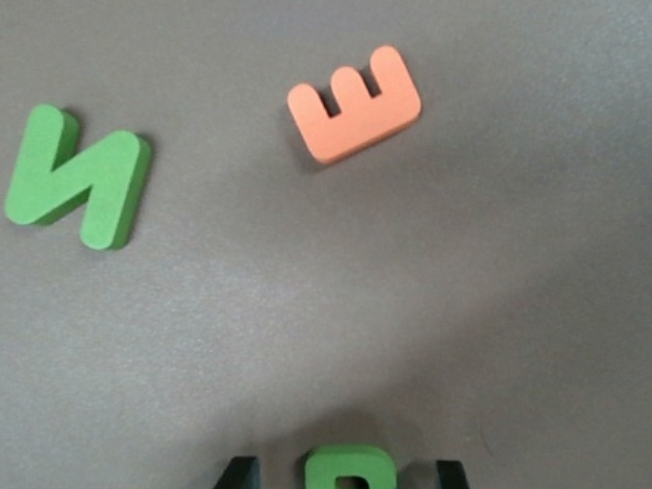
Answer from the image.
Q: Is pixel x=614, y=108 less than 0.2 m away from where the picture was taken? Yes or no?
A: Yes.
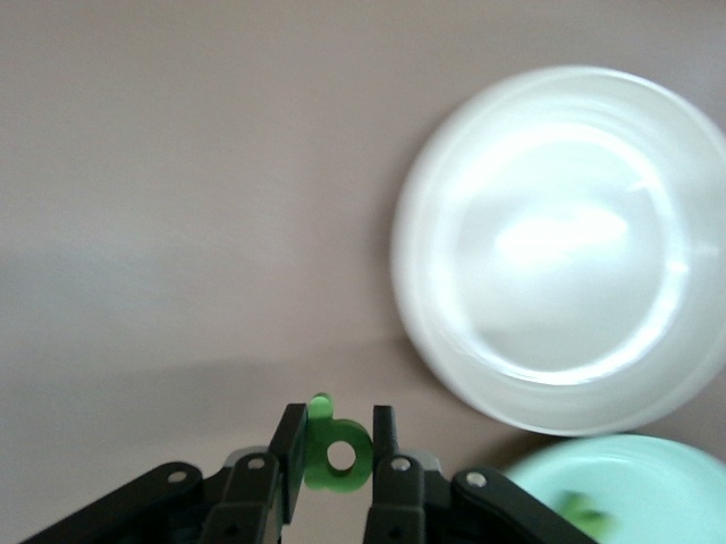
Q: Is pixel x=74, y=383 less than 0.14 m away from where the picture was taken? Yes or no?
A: No.
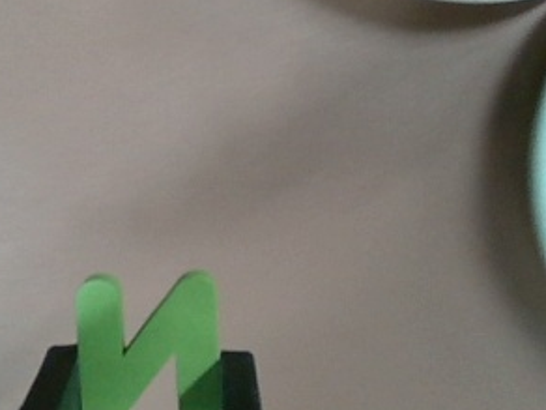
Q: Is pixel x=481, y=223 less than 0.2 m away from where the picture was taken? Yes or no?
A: No.
